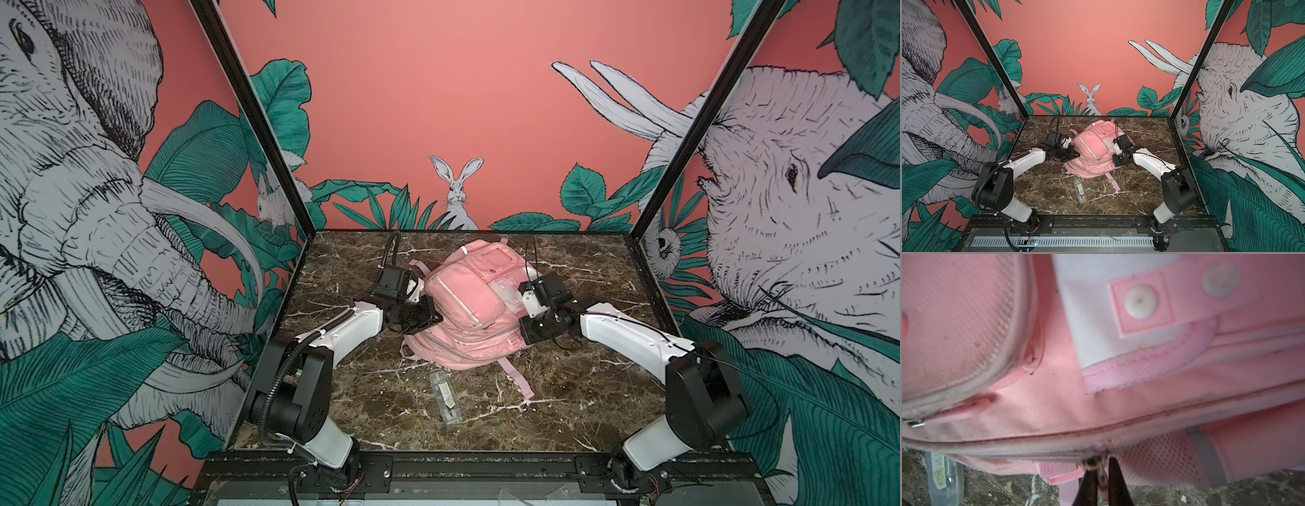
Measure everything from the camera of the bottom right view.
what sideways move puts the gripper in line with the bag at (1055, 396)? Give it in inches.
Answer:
1.0 left
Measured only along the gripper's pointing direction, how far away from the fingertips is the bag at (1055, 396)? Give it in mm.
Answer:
6
